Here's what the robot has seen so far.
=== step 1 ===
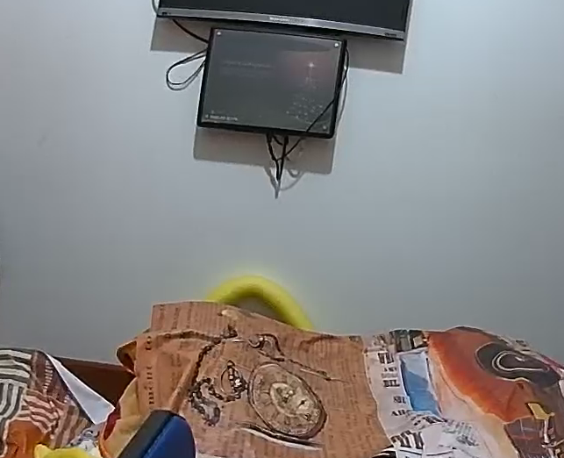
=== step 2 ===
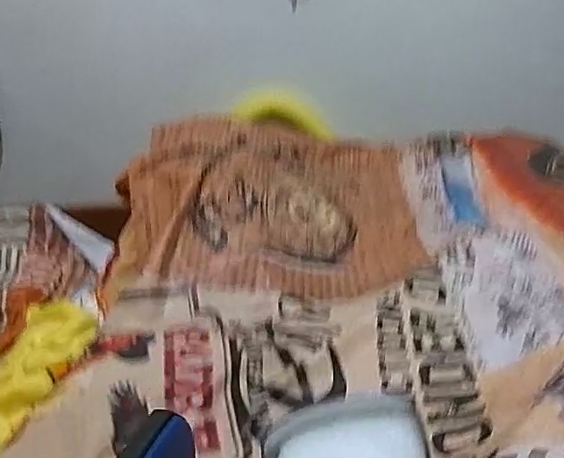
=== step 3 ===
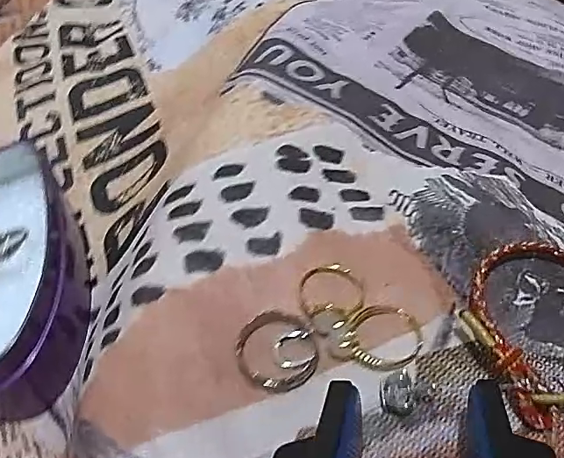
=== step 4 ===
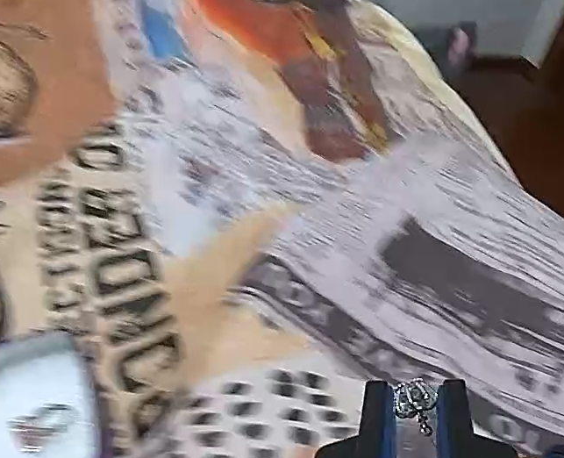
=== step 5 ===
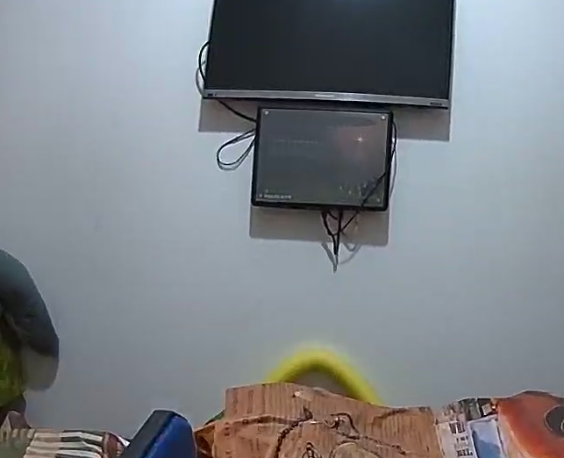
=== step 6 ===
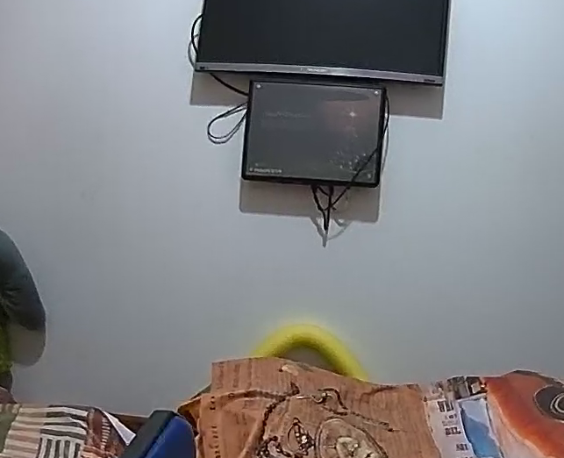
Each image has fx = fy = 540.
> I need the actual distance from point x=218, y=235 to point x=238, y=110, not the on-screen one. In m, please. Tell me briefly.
Going straight from point x=218, y=235 to point x=238, y=110 covers 0.38 meters.
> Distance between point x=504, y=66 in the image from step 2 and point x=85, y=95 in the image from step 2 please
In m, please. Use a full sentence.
The distance separating point x=504, y=66 in the image from step 2 and point x=85, y=95 in the image from step 2 is roughly 1.23 meters.
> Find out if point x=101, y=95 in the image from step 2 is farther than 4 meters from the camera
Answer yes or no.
no
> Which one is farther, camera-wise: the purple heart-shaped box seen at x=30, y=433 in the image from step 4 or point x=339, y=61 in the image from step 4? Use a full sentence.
Comparing point x=339, y=61 in the image from step 4 and the purple heart-shaped box seen at x=30, y=433 in the image from step 4, the more distant object is point x=339, y=61 in the image from step 4.
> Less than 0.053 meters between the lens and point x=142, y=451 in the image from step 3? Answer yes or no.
no
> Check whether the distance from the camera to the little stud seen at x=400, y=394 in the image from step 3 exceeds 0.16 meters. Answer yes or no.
no
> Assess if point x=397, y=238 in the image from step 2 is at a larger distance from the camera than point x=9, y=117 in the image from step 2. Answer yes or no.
no
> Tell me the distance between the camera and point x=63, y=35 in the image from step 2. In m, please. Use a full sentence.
Along the camera's viewing axis, point x=63, y=35 in the image from step 2 is 1.44 meters out.
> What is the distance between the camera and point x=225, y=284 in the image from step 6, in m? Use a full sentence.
The picture puts point x=225, y=284 in the image from step 6 at a depth of 1.66 meters.
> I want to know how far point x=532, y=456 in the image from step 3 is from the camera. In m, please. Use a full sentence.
The distance between the lens and point x=532, y=456 in the image from step 3 is 0.08 meters.
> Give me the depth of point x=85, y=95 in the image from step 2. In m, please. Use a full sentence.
Measured from the camera, point x=85, y=95 in the image from step 2 is 1.51 meters away.
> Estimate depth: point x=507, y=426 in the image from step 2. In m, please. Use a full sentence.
The estimated depth of point x=507, y=426 in the image from step 2 from the camera is 0.30 meters.
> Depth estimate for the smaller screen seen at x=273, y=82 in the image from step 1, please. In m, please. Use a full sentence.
Along the camera's viewing axis, the smaller screen seen at x=273, y=82 in the image from step 1 is 1.50 meters out.
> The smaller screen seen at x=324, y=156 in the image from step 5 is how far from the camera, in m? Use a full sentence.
Seen from the camera, the smaller screen seen at x=324, y=156 in the image from step 5 lies at a depth of 1.55 meters.
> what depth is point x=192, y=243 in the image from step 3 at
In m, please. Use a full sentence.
The distance from the camera to point x=192, y=243 in the image from step 3 is 0.16 meters.
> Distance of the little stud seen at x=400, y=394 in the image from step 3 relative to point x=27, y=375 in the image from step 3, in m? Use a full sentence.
Point x=27, y=375 in the image from step 3 and the little stud seen at x=400, y=394 in the image from step 3 are 0.12 meters apart.
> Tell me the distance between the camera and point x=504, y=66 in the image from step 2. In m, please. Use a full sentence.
The distance from the camera to point x=504, y=66 in the image from step 2 is 1.41 meters.
